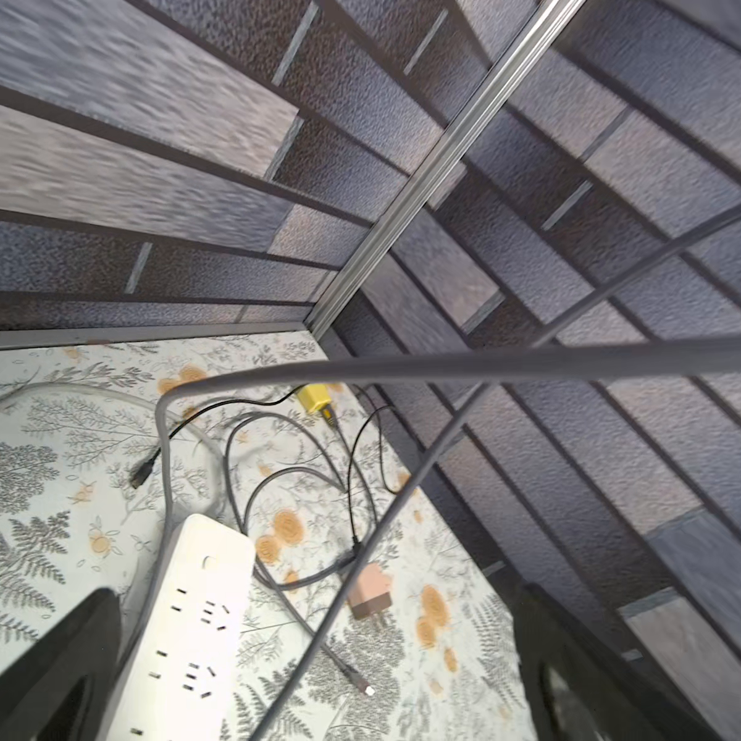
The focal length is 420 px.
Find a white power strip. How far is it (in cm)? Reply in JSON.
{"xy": [171, 696], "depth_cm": 28.0}
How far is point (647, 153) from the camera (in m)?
0.522
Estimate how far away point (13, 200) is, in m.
0.351
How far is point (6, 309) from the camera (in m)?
0.419
